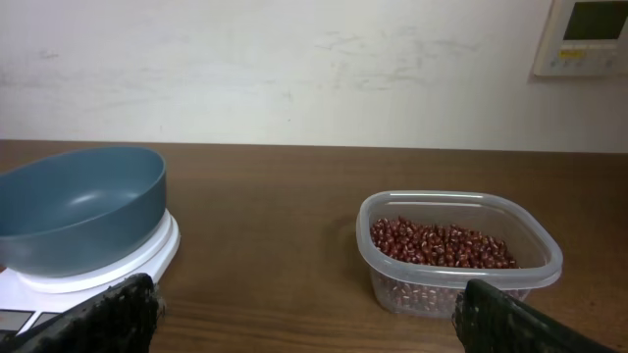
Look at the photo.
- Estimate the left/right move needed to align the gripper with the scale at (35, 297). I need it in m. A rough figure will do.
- Estimate: 0.25 metres left.
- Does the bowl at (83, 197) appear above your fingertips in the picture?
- Yes.
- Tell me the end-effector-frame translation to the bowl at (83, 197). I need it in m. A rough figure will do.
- It's 0.27 metres left, 0.11 metres down and 0.25 metres forward in the gripper's frame.
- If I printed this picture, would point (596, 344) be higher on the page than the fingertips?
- No.
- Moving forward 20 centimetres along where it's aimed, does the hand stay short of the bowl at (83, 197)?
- yes
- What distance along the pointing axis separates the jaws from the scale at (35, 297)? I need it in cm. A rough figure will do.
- About 14 centimetres, forward only.
